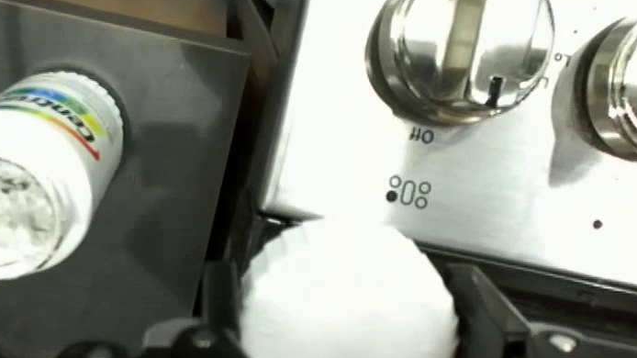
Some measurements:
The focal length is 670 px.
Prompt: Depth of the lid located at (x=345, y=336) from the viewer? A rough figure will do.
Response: 16 centimeters

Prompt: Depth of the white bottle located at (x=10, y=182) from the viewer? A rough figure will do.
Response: 18 centimeters

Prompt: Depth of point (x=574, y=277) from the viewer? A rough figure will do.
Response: 24 centimeters

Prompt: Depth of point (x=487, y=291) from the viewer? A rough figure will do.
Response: 15 centimeters

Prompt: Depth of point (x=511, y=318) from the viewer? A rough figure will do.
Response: 14 centimeters

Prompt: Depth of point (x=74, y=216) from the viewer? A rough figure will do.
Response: 20 centimeters

